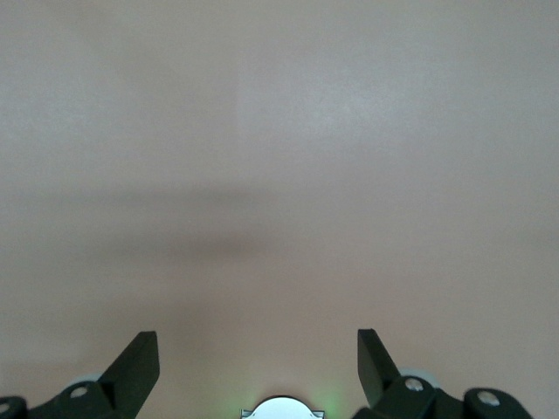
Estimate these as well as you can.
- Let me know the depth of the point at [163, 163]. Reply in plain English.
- Somewhere near 25 inches.
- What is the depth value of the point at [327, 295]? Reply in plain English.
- Roughly 28 inches from the viewpoint.
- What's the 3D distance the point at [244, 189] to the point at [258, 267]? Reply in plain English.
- That's roughly 6 inches.
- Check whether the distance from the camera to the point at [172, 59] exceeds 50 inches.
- no
